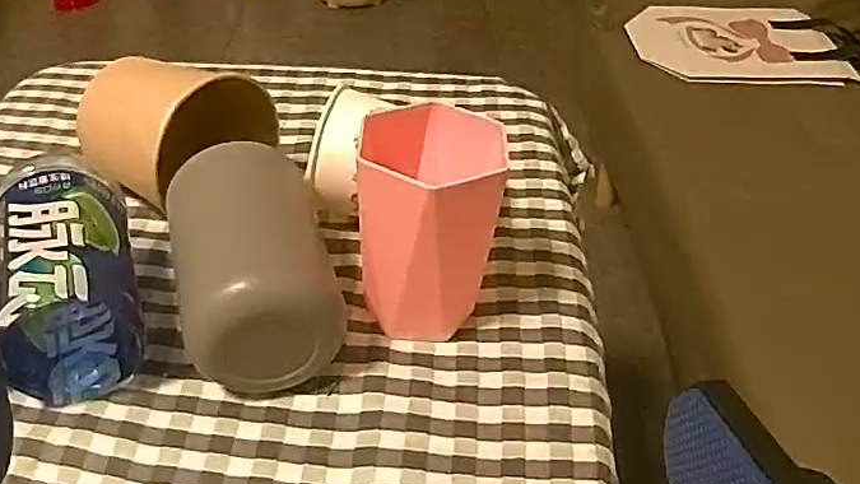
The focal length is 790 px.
Prompt: Seen from the wrist camera, is moving the brown paper cup located at x=172, y=130 toward the pink faceted cup located at x=424, y=226 a move to the right or to the left? Format: JSON
Response: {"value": "right"}

Prompt: Compared with the blue bottle located at x=65, y=296, is the pink faceted cup located at x=424, y=226 on the right or the left in the picture? Format: JSON
Response: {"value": "right"}

Prompt: Is the width of the pink faceted cup located at x=424, y=226 shorter than 0.1 m? Format: JSON
Response: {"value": true}

Prompt: In the photo, is the pink faceted cup located at x=424, y=226 right or left of the grey cup located at x=251, y=266? Format: JSON
Response: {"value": "right"}

Prompt: Image-space vertical direction needed to move the pink faceted cup located at x=424, y=226 onto the brown paper cup located at x=172, y=130: up or down? Format: JSON
Response: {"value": "up"}

Prompt: Relative to where the brown paper cup located at x=172, y=130 is in the frame, is the grey cup located at x=251, y=266 up or down? Format: JSON
Response: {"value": "down"}

